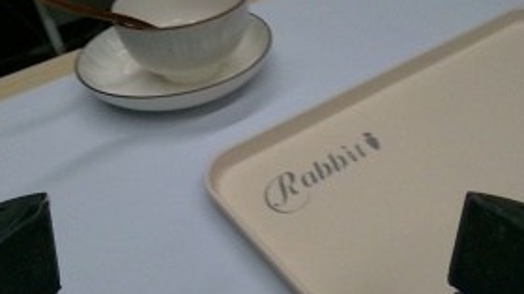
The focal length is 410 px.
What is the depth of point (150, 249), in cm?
25.1
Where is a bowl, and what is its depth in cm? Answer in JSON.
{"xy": [199, 10], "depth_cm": 37.7}
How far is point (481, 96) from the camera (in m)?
0.316
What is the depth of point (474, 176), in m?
0.259
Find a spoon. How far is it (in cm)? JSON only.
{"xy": [113, 15], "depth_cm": 30.6}
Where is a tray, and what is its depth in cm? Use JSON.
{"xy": [491, 118], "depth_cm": 29.6}
